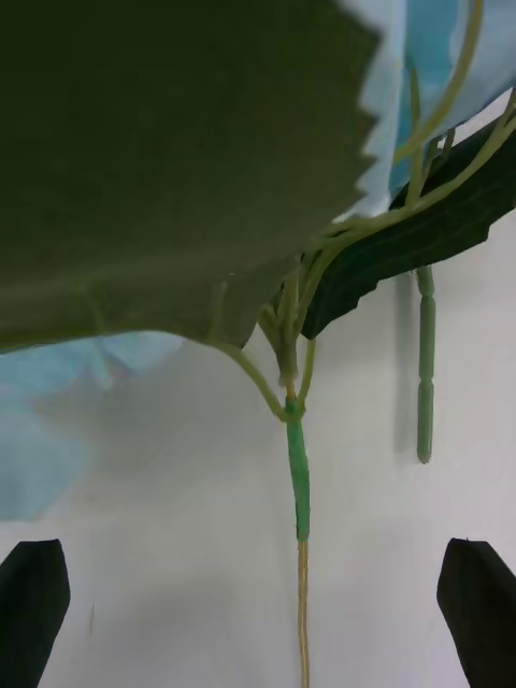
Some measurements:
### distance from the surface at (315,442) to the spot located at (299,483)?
0.6 inches

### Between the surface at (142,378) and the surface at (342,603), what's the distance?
4.8 inches

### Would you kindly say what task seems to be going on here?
The gripper seems to be reaching for an artificial flower, perhaps to pick it up.

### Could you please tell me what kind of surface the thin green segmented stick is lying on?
On a plain whitish surface.

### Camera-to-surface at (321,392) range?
6.1 inches

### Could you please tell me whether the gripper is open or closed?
It is open.

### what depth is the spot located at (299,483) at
6.1 inches

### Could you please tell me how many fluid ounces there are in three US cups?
There are 24 US fluid ounces in three US cups.

